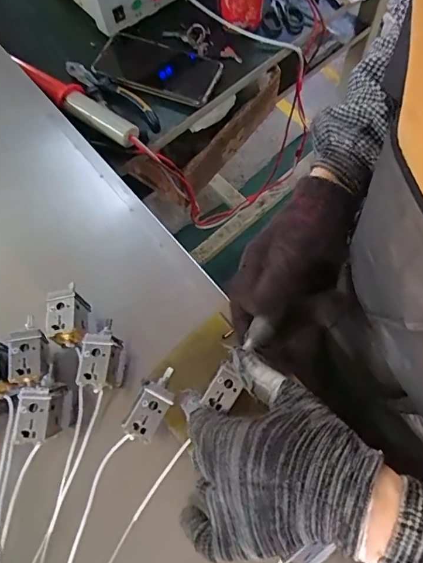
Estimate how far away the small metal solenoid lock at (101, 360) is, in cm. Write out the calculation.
Edges: (109, 320), (98, 392)
Actual span ≈ 5.8 cm
Span in the image = √((109 - 98)² + (392 - 320)²) = 73 px
Focal length ≈ 440 px
Distance = focal length × actual span / span in the image = 440 × 5.8 / 73 = 35.0 cm
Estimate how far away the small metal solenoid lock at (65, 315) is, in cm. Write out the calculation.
Edges: (70, 283), (70, 347)
Actual span ≈ 5.3 cm
Span in the image = 347 - 283 = 64 px
Distance = focal length × actual span / span in the image = 440 × 5.3 / 64 = 36.4 cm
